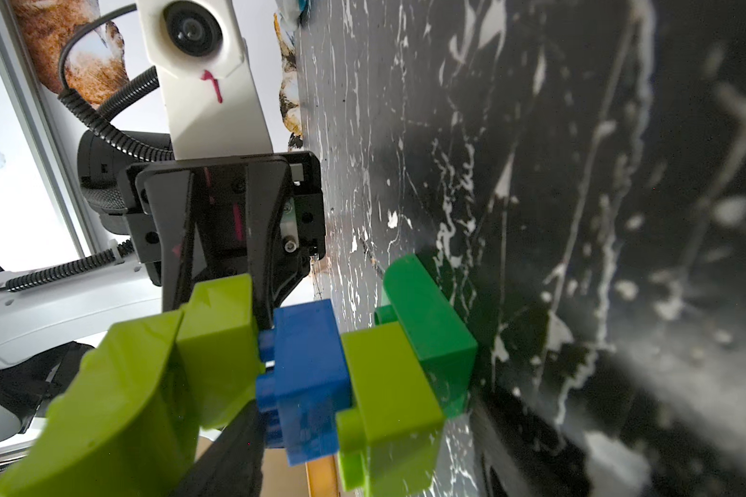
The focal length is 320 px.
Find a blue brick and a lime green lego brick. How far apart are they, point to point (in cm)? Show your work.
Blue brick: at (303, 392), depth ≈ 8.2 cm
Lime green lego brick: at (109, 458), depth ≈ 6.2 cm
Gap across the image ≈ 3.4 cm
Depth gap = 8.2 - 6.2 = 2.0 cm
Total distance = sqrt(gap across the image^2 + depth gap^2) = sqrt(3.4^2 + 2.0^2) = 3.9 cm
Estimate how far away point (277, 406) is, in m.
0.081
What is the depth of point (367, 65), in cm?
14.3
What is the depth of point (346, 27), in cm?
16.8
